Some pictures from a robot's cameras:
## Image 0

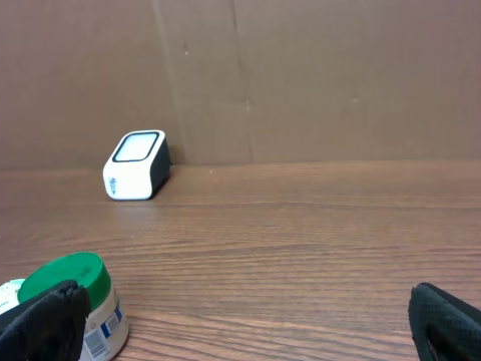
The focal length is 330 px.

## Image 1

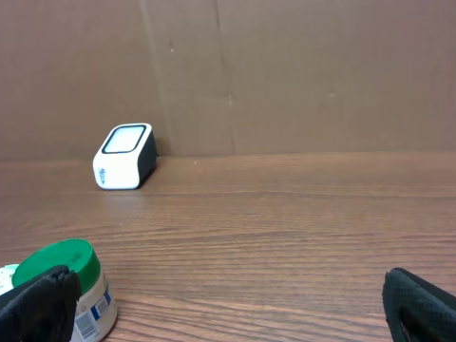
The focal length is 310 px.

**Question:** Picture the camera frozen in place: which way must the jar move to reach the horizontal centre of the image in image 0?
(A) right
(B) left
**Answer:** (A)

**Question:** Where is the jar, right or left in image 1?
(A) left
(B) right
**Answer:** (A)

